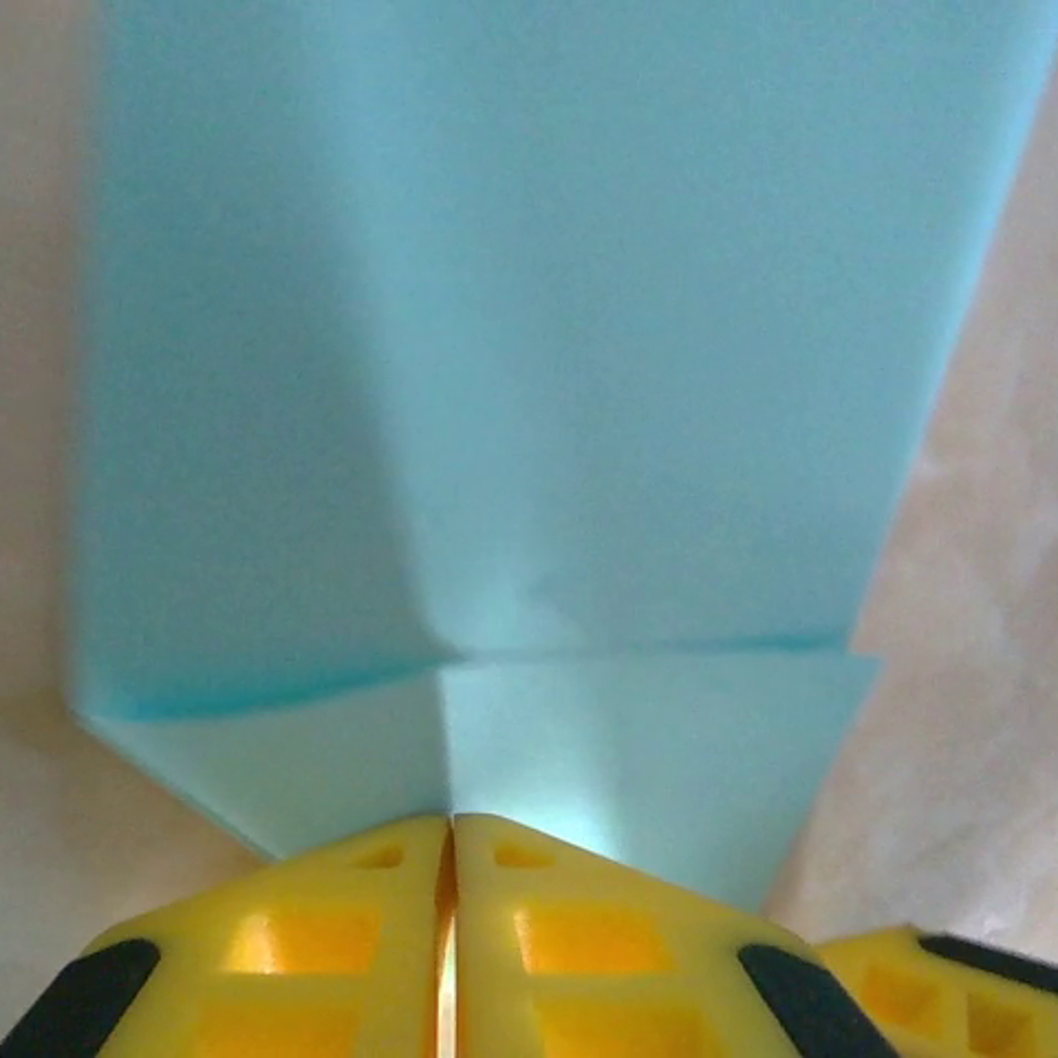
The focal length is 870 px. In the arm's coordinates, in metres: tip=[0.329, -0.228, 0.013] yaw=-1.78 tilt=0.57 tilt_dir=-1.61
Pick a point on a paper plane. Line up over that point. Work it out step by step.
Paper plane: pixel (519, 397)
Where the gripper would land: (442, 850)
Offset right in the image ≈ 0.007 m
Offset up in the image ≈ 0.050 m
Image right, in the arm's axes = (cos(yaw), sin(yaw)) = (cos(-1.78), sin(-1.78)) = (-0.208, -0.978)
Image up, in the arm's axes = (-sin(yaw), cos(yaw)) = (0.978, -0.208)
Move = offset right × image right + offset up × image up = 0.007 × (-0.208, -0.978) + 0.050 × (0.978, -0.208) = (0.047, -0.017) m
Target = tip + move = (0.329, -0.228) + (0.047, -0.017) = (0.376, -0.245) m
Distance to move = √(0.047² + (-0.017)²) = 0.050 m
Lined up already (within 0.02 m)? 0.050 ≥ 0.02, so no
